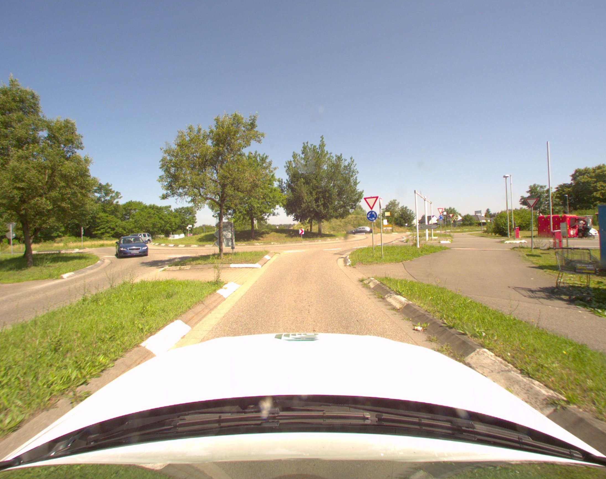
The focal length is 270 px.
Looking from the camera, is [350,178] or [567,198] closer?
[350,178]

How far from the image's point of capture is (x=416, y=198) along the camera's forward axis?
18774 mm

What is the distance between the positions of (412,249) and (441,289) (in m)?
10.6

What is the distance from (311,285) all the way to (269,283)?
4.33 ft

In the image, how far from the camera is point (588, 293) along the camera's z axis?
6279mm

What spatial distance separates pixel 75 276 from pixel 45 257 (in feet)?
35.6

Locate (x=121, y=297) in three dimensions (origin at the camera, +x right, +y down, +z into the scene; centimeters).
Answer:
(-359, 112, 519)

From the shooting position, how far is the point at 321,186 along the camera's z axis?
29.3 meters

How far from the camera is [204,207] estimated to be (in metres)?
9.97

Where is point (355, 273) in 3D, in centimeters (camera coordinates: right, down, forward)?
(184, 119, 973)

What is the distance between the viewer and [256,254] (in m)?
14.8

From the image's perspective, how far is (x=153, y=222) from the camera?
50.7 m

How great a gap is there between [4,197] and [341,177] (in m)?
26.0

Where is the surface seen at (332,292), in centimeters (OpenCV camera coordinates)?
(72, 130, 677)

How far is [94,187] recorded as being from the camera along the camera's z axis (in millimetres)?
13722

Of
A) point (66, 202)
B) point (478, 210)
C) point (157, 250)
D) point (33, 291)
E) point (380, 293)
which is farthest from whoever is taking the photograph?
point (478, 210)

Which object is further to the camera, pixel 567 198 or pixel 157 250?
pixel 567 198

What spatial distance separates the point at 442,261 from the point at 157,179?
13053 mm

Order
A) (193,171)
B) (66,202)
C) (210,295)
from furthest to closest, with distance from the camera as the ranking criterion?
(66,202) > (193,171) > (210,295)

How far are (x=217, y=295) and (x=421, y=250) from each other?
43.2ft

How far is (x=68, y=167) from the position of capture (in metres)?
12.6

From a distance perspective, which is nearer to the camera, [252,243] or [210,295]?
[210,295]

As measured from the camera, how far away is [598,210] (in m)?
9.27
